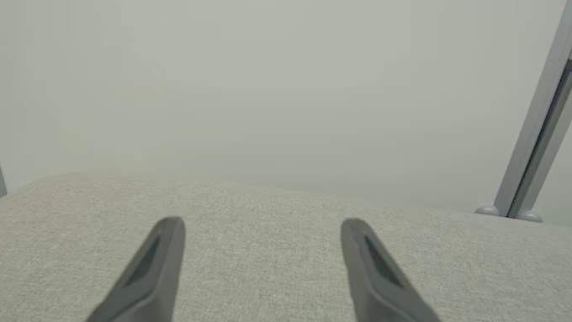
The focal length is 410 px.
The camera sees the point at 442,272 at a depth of 31 cm.
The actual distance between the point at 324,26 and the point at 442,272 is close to 45 cm.
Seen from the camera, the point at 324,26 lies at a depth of 65 cm.
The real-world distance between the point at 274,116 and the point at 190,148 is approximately 17 cm.
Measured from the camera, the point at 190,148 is 77 cm away.
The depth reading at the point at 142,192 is 42 cm.
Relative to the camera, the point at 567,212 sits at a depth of 71 cm.
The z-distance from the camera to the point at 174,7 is 68 cm.
